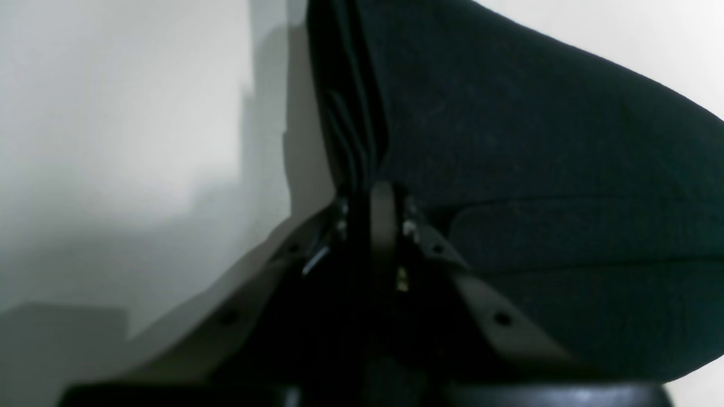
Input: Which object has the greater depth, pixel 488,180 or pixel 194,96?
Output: Pixel 488,180, I'd say.
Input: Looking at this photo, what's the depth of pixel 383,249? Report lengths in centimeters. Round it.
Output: 10 cm or so.
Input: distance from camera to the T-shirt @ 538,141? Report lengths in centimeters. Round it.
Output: Around 15 cm.
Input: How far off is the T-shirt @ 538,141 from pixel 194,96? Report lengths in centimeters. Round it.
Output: Close to 15 cm.
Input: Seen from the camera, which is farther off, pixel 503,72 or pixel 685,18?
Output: Probably pixel 685,18.
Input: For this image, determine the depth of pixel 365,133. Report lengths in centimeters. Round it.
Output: Pixel 365,133 sits about 12 cm away.
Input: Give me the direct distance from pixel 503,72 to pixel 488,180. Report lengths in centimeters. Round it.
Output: Around 5 cm, point to point.
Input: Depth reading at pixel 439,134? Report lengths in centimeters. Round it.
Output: Roughly 13 cm from the viewpoint.
